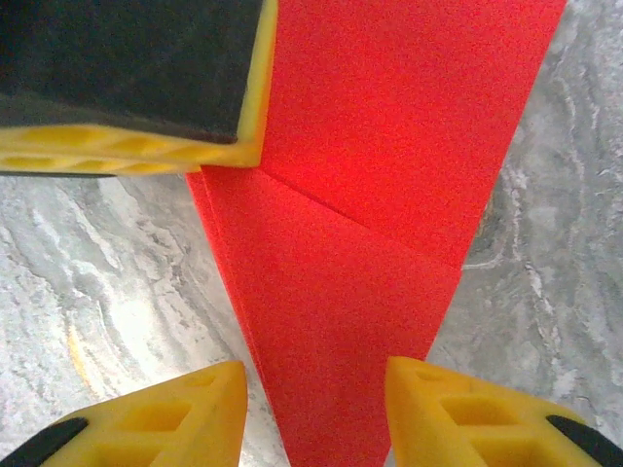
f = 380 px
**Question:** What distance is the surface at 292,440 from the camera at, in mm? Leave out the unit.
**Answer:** 113

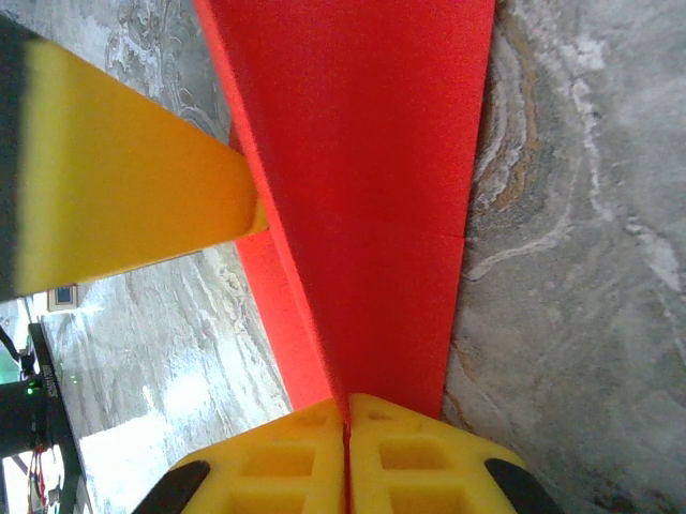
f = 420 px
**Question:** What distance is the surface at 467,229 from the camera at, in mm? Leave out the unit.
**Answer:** 80

